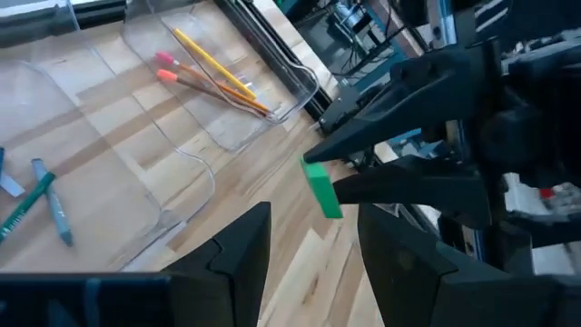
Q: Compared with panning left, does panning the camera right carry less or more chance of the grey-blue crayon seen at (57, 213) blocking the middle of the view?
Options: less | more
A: less
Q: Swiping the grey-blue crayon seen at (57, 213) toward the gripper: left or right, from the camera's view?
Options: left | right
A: right
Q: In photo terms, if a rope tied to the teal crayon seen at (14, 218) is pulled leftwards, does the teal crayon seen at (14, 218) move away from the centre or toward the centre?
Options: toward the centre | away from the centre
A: away from the centre
